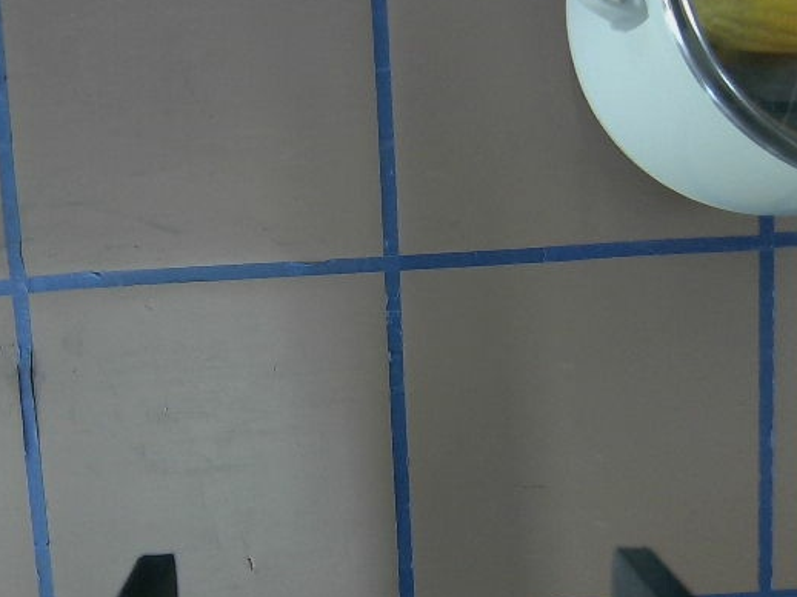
In gripper coordinates, how is the pot near 696,51 offset from the fingertips?
Right: 14.7 cm; up: 15.5 cm; forward: 16.8 cm.

Is the corn near 762,8 left or right of the gripper, and by how much?
Right: 20.2 cm.

Relative to the claw's center line in the wrist camera, how far up or down is the corn near 762,8?
Up: 18.8 cm.

In the approach direction, what's the distance between the fingertips and the corn near 762,8?
Around 21.3 cm.

